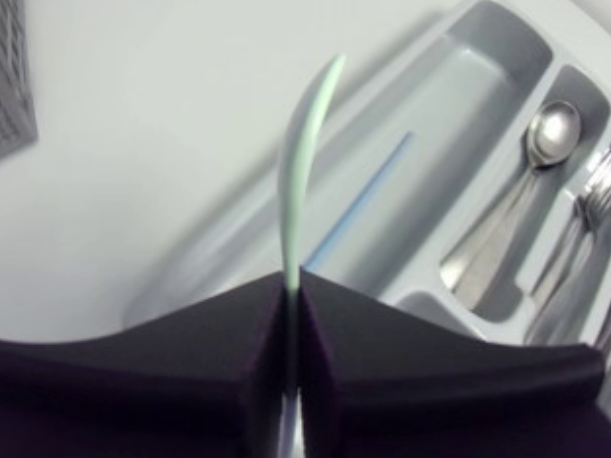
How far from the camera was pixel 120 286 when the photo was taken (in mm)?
236

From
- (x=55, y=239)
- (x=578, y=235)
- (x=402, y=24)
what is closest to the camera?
(x=55, y=239)

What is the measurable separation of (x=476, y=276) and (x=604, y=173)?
6.27 inches

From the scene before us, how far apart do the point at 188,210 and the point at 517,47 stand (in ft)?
0.944

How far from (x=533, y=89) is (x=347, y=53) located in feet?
0.475

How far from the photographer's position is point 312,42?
0.322 meters

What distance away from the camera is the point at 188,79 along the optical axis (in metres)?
0.290

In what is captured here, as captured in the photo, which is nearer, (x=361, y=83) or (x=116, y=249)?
(x=116, y=249)

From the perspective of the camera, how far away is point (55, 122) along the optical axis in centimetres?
26.1

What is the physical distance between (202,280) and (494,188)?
209 millimetres

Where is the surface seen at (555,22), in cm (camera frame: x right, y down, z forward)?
(28.3, -22.0, 40.2)

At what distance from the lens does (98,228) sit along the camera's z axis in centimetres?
24.5

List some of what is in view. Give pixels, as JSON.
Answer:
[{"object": "thin pale green utensil", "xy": [296, 171]}]

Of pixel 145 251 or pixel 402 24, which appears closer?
pixel 145 251

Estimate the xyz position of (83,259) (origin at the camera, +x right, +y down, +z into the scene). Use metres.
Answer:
(-0.129, 0.021, 0.237)

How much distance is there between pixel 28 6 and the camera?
289 mm

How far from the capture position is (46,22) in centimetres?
28.7

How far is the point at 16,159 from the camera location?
0.248 metres
